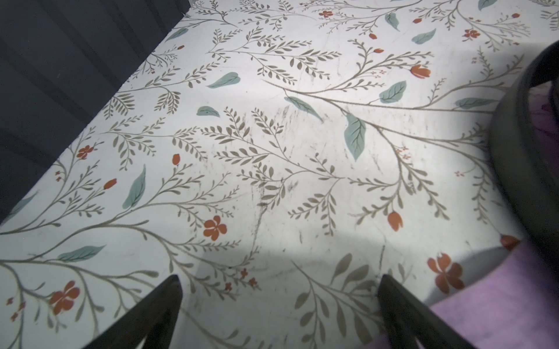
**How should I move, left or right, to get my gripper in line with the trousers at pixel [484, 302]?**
My answer: right.

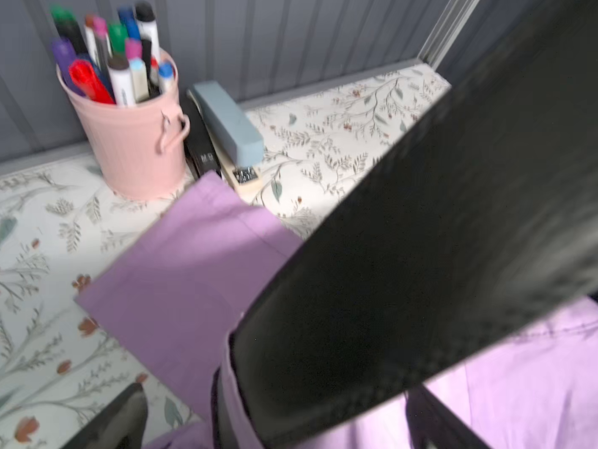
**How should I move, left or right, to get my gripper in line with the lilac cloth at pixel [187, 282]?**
My answer: left.

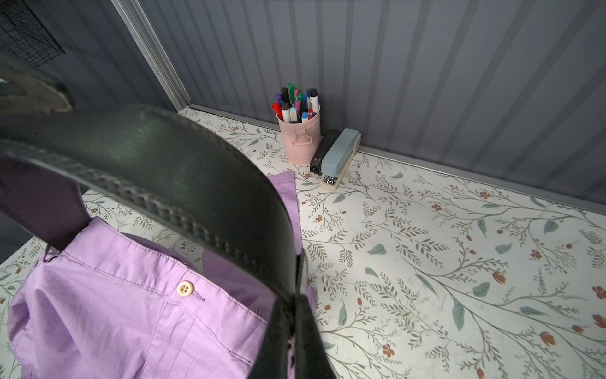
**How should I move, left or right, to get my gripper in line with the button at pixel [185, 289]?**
My answer: left.

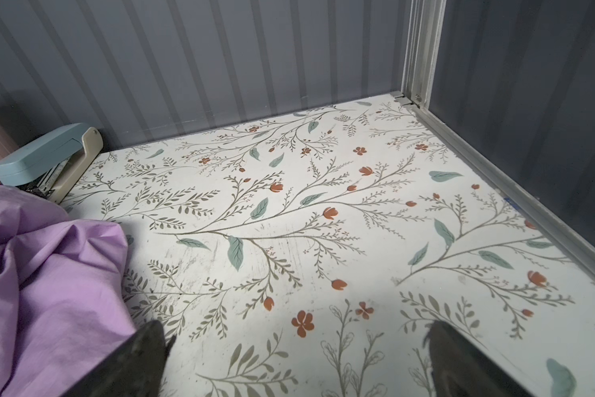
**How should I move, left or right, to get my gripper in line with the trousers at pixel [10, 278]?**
My answer: left.

